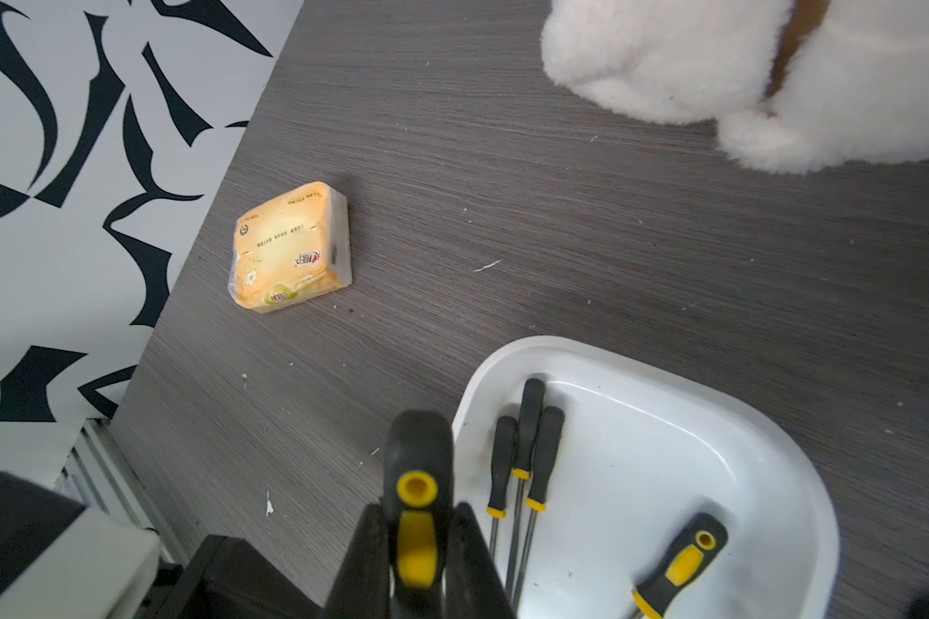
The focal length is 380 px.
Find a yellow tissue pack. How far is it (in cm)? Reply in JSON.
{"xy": [289, 247], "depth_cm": 37.3}
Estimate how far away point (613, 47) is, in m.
0.212
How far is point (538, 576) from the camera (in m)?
0.243
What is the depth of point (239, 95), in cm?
57.7
